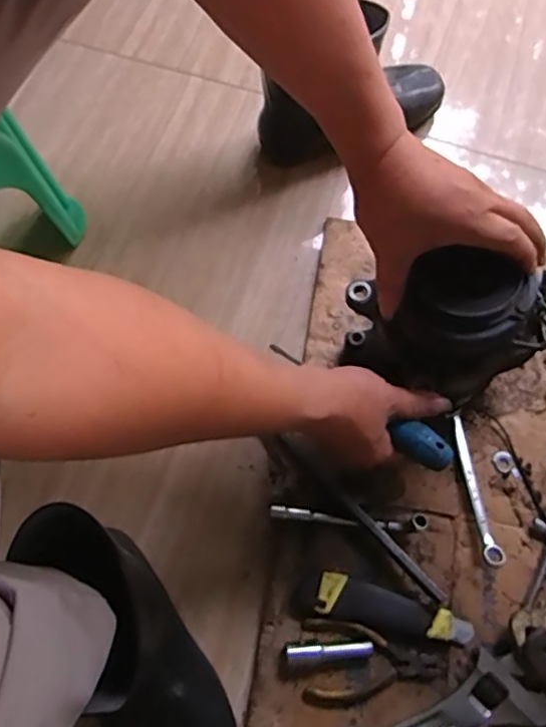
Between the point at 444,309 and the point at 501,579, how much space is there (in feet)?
0.974

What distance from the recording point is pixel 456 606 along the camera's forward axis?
56.9cm

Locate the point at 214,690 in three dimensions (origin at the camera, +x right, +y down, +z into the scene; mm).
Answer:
(-49, 275, 506)

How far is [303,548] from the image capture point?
581mm

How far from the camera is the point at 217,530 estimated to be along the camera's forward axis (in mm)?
595

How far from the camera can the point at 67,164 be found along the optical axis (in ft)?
2.475

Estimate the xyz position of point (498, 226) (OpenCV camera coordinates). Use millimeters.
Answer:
(156, -95, 421)

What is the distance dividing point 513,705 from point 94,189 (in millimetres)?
704

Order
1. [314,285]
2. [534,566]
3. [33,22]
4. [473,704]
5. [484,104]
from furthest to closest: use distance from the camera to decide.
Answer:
[484,104], [314,285], [534,566], [473,704], [33,22]

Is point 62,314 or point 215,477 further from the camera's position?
point 215,477

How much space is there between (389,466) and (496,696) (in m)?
0.219

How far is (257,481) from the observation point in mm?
612

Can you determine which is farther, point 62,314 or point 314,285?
point 314,285

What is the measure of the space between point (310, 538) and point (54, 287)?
39.7 cm

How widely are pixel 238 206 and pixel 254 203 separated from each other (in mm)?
20

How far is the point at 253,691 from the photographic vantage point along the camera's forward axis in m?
0.535

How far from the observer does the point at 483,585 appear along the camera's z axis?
1.889 feet

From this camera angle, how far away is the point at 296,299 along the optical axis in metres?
0.686

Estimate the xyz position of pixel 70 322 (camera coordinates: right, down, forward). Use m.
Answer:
(-0.091, -0.019, 0.271)

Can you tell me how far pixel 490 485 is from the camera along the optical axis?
0.614 m

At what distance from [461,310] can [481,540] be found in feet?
0.844

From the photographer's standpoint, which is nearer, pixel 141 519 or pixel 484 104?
pixel 141 519

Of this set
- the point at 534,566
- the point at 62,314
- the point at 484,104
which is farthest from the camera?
the point at 484,104
